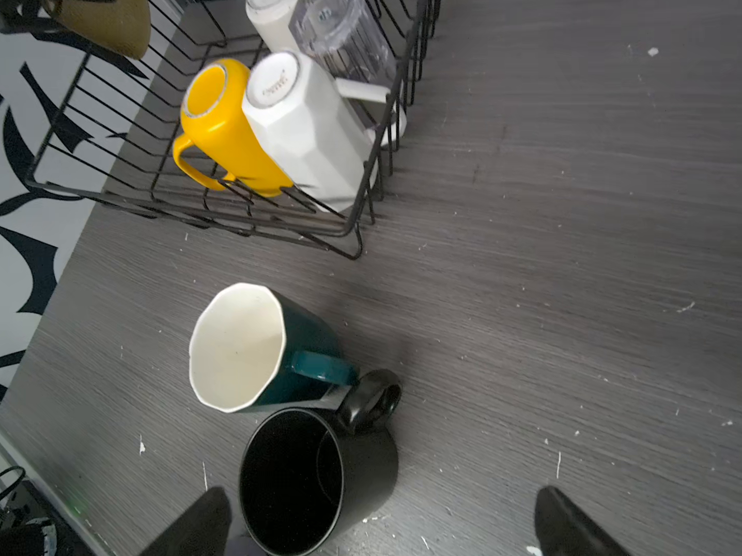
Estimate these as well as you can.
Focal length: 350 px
Viewed through the wrist-mounted camera, the cream faceted mug near (310, 137) is displaced vertically from the gripper's boresight by 8 centimetres up.
Counting only the direction the gripper points, the cream faceted mug near (310, 137) is ahead of the jaw tips by 22 centimetres.
The left/right gap between the gripper fingers and the cream faceted mug near (310, 137) measures 6 centimetres left.
